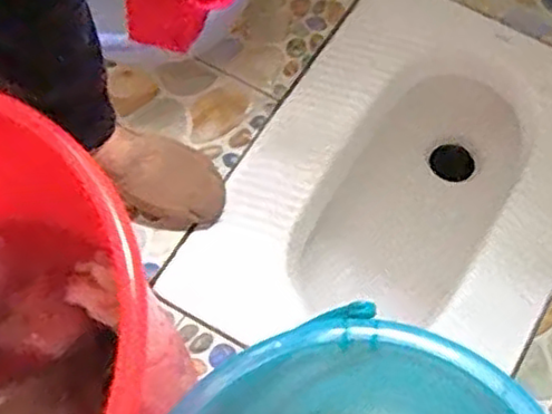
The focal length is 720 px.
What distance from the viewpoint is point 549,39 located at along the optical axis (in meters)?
0.97

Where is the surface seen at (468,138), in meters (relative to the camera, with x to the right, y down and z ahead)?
(0.306, -0.108, 1.102)

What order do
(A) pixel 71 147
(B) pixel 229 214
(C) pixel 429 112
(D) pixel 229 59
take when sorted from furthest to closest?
(C) pixel 429 112 > (D) pixel 229 59 > (B) pixel 229 214 > (A) pixel 71 147

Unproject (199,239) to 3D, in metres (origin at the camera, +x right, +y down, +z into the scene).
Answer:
(-0.090, 0.039, 0.923)

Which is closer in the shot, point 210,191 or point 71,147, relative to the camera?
point 71,147

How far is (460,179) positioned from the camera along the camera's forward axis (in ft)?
3.58

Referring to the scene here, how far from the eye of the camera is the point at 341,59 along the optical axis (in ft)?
3.28

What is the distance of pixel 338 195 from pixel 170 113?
28.5 cm

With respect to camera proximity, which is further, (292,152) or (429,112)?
(429,112)

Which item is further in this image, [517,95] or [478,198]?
[478,198]

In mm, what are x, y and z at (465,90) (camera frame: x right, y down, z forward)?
(305, -188, 1120)

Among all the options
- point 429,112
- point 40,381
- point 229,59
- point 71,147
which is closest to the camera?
point 71,147

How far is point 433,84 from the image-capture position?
3.740 ft

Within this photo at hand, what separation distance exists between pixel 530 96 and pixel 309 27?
1.056ft

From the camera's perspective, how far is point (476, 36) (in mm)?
984

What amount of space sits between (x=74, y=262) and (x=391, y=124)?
1.948ft

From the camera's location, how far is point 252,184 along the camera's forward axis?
0.93m

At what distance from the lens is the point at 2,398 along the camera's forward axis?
0.69 m

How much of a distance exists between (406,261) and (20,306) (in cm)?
54.0

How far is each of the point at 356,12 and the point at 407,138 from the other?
223mm

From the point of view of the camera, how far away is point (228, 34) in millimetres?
1030

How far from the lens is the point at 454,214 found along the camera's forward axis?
42.37 inches

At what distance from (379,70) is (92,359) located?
54.1 centimetres
